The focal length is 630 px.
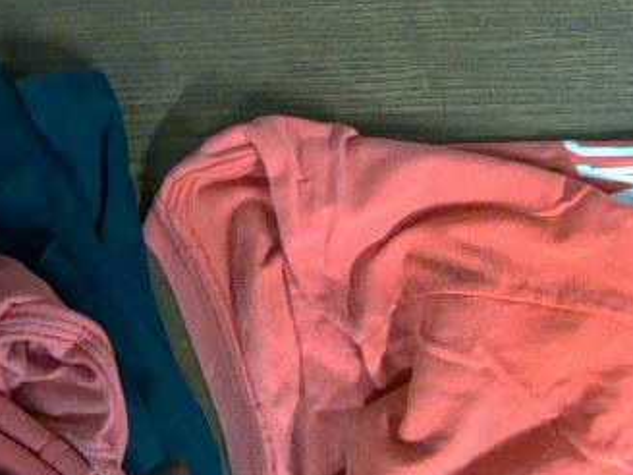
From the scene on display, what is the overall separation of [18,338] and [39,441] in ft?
0.117

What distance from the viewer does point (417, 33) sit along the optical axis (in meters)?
0.270

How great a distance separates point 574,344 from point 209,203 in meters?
0.170

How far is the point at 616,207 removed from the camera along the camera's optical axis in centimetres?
25.9

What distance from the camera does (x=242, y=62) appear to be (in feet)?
0.921

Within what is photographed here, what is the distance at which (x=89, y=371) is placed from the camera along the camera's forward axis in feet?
0.783

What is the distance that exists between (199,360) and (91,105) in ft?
0.380

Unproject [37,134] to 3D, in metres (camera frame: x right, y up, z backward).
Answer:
(-0.109, 0.041, -0.271)

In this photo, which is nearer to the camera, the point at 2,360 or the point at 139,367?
the point at 2,360

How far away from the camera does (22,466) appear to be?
0.220 metres

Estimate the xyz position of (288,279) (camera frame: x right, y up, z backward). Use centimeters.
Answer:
(-1.1, -1.8, -27.3)

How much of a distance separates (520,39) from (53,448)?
241 millimetres

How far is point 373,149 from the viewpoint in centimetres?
26.2

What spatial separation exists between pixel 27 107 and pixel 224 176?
77 mm

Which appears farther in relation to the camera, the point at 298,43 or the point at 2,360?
the point at 298,43

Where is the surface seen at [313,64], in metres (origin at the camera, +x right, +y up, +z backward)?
(0.000, 0.074, -0.277)

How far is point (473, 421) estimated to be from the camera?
26.1 centimetres

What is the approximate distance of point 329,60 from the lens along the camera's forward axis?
27.6 centimetres

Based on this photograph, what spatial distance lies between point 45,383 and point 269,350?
85mm

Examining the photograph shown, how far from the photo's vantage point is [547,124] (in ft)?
0.877
